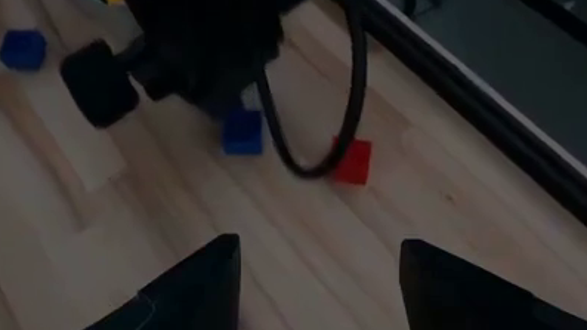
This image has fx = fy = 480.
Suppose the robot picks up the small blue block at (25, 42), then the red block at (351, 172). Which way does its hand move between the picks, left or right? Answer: right
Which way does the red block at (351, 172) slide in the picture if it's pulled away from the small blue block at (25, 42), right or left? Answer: right
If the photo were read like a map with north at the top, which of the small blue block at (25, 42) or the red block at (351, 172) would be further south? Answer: the red block
